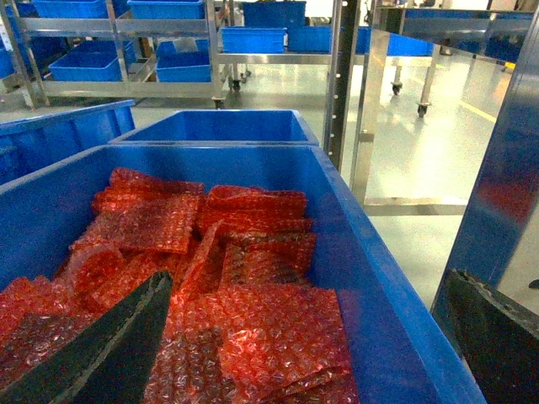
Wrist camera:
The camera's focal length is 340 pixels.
1. how much do i slide the jaws over and up or down so they're lined up on the large blue bin located at (407, 364)
(in inches) Format: JSON Use signs: + is right and up.
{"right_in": 2.0, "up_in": -2.6}
2. What is the depth value of the large blue bin located at (407, 364) in inches? Format: JSON
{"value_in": 6.0}
